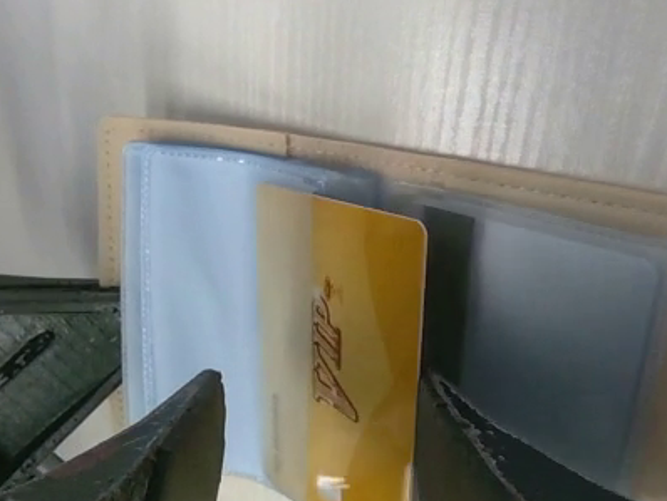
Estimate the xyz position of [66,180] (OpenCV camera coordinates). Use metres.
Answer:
(-0.100, -0.026, 0.247)

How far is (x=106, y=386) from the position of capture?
0.191 meters

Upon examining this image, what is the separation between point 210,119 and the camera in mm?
186

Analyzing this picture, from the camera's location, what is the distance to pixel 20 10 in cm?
24.0

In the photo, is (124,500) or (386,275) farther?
(386,275)

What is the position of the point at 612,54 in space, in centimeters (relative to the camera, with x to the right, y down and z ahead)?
(4.8, -3.3, 11.4)

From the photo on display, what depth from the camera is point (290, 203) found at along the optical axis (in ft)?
0.503

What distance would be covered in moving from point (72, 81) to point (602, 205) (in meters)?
0.183

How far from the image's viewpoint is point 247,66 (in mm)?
172

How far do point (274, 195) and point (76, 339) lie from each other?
0.077m

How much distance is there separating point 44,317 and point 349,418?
0.305ft

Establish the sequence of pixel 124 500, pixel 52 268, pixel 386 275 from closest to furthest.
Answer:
pixel 124 500
pixel 386 275
pixel 52 268

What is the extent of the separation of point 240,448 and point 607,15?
13.7cm

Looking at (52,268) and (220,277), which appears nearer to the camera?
(220,277)

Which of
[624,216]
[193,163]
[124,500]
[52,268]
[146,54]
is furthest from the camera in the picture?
[52,268]

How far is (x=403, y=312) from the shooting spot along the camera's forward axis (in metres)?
0.137

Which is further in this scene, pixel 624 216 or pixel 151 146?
pixel 151 146

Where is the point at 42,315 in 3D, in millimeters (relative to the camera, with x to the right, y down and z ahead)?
(-82, 19, 184)

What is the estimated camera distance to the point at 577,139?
121 mm

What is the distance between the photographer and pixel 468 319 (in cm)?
14.3

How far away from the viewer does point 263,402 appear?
0.172 meters

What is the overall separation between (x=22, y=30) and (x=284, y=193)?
149 mm

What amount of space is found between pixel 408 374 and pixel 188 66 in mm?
107
